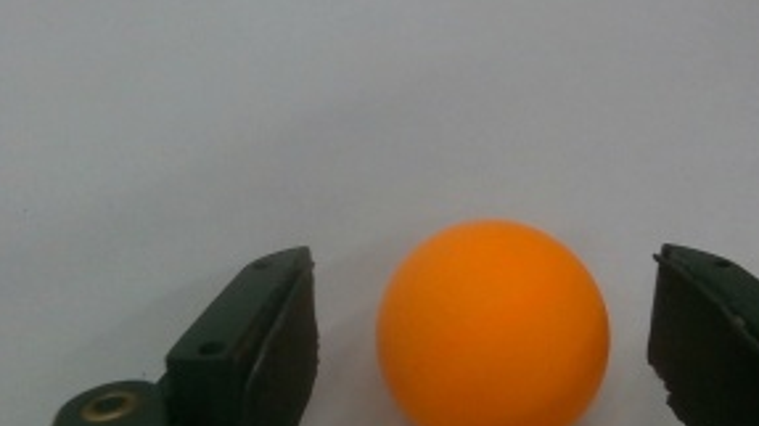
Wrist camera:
Question: the orange ball how wide
1) 1.9 cm 2) 3.9 cm
Answer: 2

